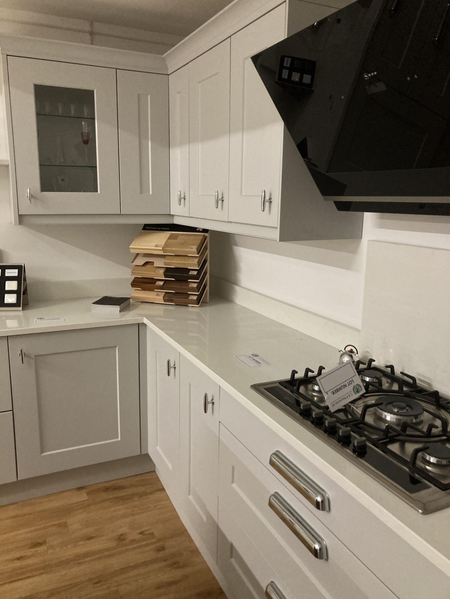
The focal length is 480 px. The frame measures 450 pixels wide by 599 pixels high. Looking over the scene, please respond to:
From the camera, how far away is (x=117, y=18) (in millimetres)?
2455

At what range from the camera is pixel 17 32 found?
241cm

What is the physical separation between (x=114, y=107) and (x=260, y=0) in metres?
1.01

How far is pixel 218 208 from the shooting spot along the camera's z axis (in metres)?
2.02

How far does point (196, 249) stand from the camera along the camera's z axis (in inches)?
97.3

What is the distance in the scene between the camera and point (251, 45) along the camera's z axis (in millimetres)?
1674

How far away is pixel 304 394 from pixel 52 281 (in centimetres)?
185

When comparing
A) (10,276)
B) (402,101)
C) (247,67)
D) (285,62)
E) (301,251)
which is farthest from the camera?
(10,276)

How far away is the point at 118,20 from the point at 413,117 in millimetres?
1974

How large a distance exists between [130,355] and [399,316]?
1.32 metres

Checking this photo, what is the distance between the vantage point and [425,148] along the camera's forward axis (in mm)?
1119

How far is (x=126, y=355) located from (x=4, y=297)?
26.5 inches

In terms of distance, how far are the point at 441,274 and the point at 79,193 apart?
5.64ft

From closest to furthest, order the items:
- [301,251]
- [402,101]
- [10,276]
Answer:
1. [402,101]
2. [301,251]
3. [10,276]

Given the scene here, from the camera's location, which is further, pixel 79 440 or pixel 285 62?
pixel 79 440

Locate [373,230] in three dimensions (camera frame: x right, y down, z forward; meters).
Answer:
(0.51, -0.24, 1.64)

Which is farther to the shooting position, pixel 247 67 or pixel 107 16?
pixel 107 16

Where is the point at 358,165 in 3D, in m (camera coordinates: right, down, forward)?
(0.37, -0.37, 1.34)

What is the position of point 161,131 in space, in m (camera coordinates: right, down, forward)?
(-0.33, -0.86, 2.46)

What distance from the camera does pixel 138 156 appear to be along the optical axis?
244cm

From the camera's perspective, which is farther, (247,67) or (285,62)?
(247,67)

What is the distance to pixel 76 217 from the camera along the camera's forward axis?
2404 mm

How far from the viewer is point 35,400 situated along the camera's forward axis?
2197 millimetres
